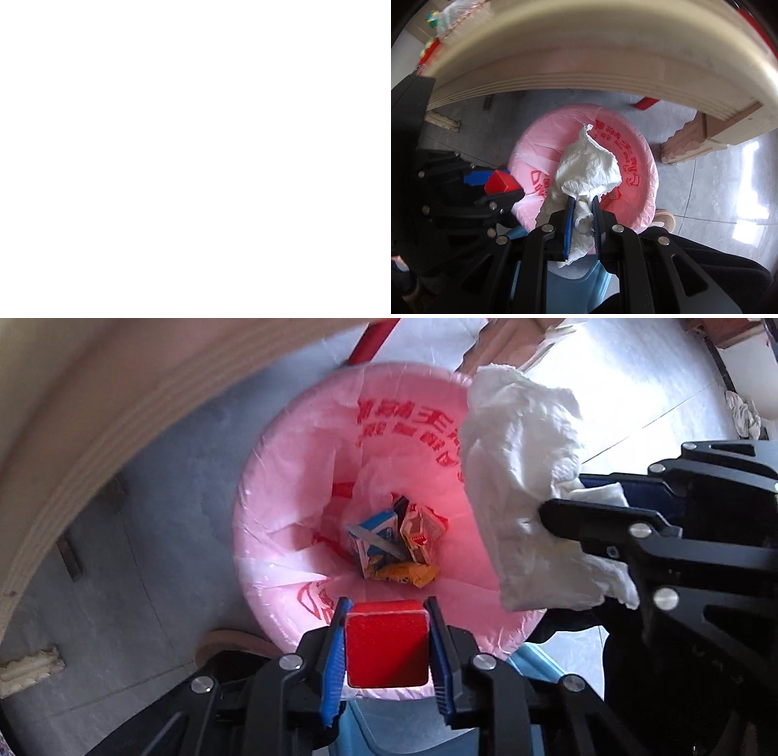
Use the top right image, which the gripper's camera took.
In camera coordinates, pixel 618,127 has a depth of 248 millimetres.
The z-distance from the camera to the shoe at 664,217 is 390 millimetres.
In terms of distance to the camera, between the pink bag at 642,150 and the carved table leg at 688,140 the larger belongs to the carved table leg.
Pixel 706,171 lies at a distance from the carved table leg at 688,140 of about 301 millimetres.
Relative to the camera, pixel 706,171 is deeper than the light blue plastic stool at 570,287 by 159 millimetres.
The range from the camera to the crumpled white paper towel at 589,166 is 109 millimetres.
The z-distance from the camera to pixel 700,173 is 420 millimetres.
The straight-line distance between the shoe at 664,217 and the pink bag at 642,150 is 305 millimetres.
